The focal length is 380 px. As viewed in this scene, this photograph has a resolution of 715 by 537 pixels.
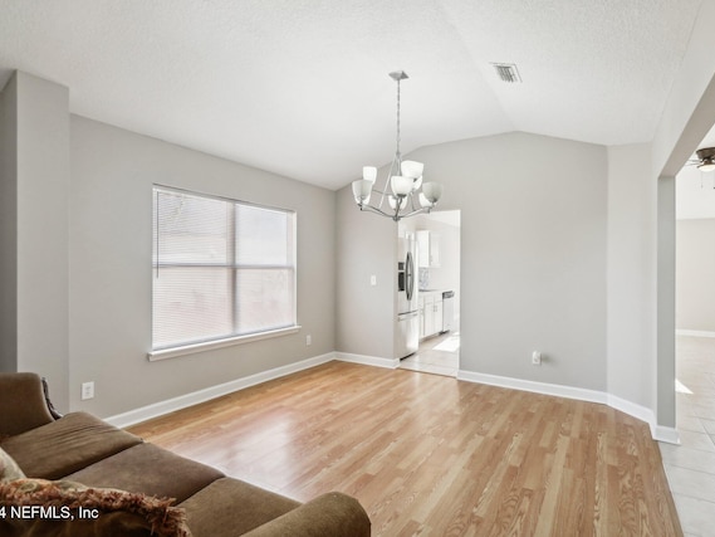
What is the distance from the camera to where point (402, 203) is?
3.00 m

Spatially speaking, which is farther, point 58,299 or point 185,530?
point 58,299

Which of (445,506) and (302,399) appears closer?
(445,506)

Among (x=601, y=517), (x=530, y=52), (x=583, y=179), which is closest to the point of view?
(x=601, y=517)

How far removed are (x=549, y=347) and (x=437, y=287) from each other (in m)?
3.93

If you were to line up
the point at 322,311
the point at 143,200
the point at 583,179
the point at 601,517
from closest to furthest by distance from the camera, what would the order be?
the point at 601,517 < the point at 143,200 < the point at 583,179 < the point at 322,311

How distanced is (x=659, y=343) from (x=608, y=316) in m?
0.79

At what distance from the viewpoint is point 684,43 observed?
6.64 feet

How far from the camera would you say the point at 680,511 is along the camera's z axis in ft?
6.92

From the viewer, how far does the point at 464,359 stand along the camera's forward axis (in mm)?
4591

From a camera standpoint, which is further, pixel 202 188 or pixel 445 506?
pixel 202 188

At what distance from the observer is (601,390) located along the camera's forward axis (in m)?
3.85

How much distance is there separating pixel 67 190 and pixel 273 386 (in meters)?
2.73

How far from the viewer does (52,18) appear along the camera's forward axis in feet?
6.94

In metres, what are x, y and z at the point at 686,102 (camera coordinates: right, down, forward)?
(1.77, -0.89, 2.03)

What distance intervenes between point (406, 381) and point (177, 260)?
2845 mm

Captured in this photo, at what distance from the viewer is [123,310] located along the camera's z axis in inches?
127

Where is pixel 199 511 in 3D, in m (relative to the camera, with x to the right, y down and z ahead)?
(-0.56, 0.85, 1.35)

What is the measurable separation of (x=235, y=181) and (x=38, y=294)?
2122 mm

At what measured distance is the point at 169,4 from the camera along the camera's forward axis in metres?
2.16

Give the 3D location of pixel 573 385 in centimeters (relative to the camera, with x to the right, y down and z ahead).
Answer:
(227, 123, 399)

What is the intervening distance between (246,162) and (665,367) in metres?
4.33

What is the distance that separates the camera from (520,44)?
2408 millimetres
